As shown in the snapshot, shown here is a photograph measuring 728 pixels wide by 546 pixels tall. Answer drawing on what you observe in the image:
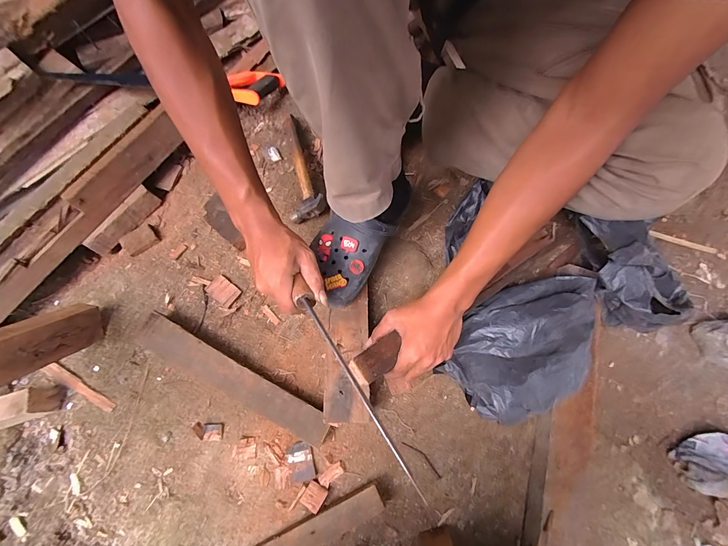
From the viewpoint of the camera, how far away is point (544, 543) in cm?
40.4

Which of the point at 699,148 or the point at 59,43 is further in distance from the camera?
the point at 59,43

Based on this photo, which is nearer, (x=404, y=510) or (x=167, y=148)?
(x=404, y=510)

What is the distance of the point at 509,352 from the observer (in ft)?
1.513

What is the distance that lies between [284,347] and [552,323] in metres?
0.413

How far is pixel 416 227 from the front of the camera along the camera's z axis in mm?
622

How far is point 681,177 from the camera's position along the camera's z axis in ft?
0.984

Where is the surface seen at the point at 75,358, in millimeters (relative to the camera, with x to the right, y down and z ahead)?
(-490, 146, 546)

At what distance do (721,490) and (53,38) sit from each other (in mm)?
1356

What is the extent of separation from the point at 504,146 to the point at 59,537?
86.8cm

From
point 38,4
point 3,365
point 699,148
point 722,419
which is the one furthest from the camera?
point 38,4

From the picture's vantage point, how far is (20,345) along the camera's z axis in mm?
432

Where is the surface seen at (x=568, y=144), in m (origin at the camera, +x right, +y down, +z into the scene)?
(0.189, -0.119, 0.298)

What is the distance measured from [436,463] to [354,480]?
124 millimetres

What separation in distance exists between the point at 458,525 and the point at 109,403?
570 millimetres

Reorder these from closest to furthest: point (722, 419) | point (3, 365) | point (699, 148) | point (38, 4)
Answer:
point (699, 148), point (3, 365), point (722, 419), point (38, 4)

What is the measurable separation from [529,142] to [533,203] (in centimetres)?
6.1

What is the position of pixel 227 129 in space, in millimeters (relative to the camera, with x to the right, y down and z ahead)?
(-152, -159, 358)

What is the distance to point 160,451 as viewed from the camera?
0.499 m

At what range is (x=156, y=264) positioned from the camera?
1.958 ft

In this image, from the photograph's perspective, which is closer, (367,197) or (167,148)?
(367,197)

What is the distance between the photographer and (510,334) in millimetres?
462

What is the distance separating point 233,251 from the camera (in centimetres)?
59.8
